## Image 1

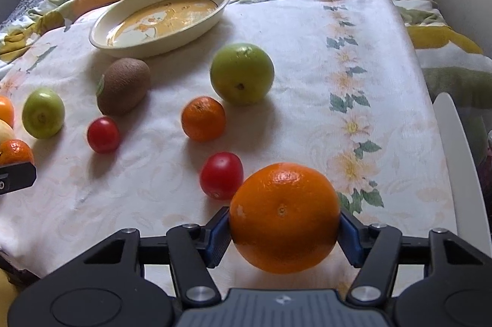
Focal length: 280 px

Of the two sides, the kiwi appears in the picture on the left.
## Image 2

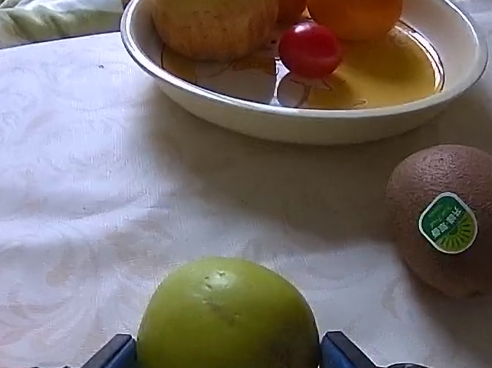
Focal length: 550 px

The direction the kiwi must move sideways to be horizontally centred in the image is left.
